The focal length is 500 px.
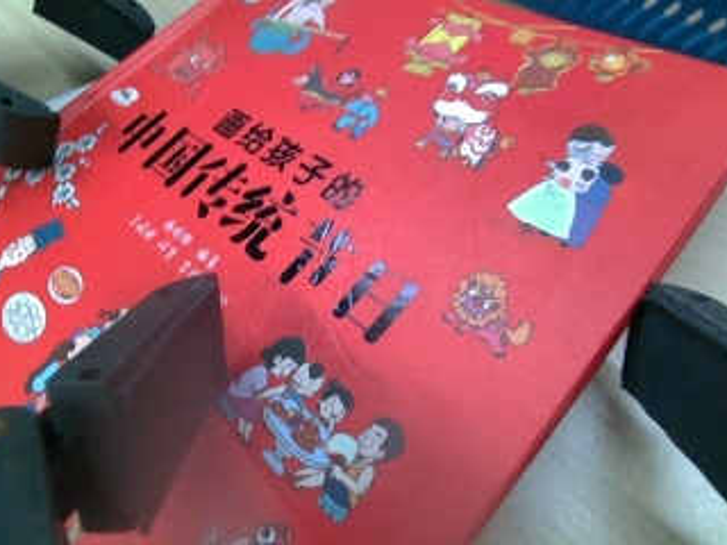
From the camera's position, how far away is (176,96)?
152 millimetres

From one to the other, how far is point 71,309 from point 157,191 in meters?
0.04

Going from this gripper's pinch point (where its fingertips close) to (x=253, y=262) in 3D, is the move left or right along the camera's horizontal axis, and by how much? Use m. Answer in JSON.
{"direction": "left", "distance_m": 0.036}

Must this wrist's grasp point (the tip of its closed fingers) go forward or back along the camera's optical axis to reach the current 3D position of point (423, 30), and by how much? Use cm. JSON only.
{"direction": "forward", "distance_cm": 3.5}

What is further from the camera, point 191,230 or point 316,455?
point 191,230

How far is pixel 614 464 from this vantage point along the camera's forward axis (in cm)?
10.4

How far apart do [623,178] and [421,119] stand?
0.05 meters

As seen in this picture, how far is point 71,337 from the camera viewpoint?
10.7 centimetres

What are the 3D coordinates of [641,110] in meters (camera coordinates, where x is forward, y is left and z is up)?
(0.106, -0.061, 0.036)

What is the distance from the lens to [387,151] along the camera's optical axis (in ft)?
0.39

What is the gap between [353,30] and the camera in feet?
0.51

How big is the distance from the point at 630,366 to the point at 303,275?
6.5cm

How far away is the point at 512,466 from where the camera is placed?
7.8 centimetres

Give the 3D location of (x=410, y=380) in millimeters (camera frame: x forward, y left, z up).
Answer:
(88, -8, -19)

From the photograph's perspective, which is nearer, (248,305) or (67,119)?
(248,305)

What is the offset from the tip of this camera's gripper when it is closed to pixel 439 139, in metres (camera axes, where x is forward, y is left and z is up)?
(0.003, -0.005, 0.038)

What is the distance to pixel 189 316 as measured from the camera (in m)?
0.08

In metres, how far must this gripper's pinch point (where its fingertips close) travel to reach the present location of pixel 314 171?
0.04

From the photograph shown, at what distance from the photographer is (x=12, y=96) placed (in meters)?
0.13

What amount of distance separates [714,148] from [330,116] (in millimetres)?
88

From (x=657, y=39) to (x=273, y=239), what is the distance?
0.425 ft

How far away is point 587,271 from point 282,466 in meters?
0.07

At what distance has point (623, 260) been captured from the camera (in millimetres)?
90

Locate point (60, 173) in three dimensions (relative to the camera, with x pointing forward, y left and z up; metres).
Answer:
(0.141, 0.085, 0.028)

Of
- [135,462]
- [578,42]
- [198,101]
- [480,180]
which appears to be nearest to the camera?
[135,462]

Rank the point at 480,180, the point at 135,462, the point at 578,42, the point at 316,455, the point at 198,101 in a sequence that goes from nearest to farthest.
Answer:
the point at 135,462, the point at 316,455, the point at 480,180, the point at 578,42, the point at 198,101

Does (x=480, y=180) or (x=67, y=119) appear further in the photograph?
(x=67, y=119)
